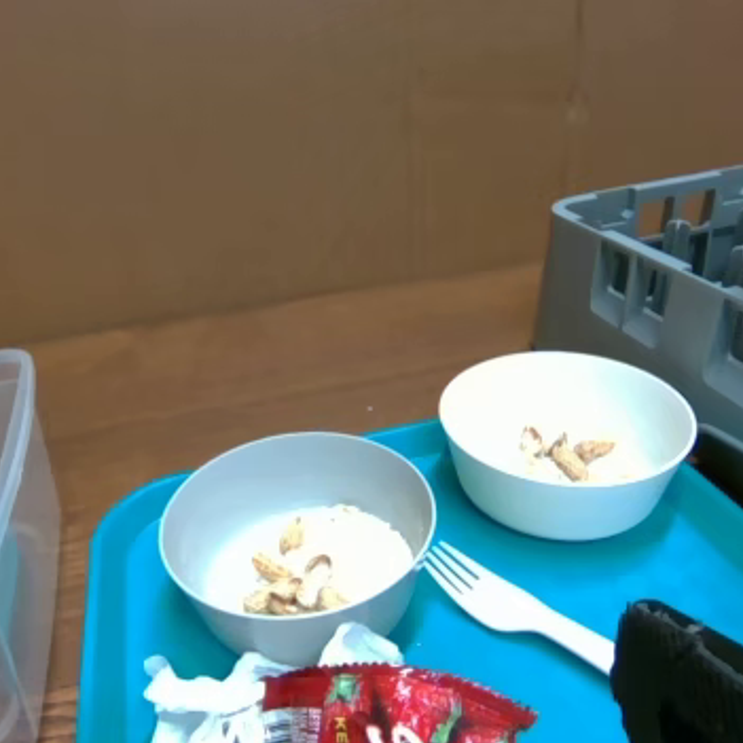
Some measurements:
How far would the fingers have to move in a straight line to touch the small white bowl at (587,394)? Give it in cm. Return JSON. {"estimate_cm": 34.0}
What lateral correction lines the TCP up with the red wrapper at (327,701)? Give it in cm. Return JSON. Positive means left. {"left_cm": -1.2}
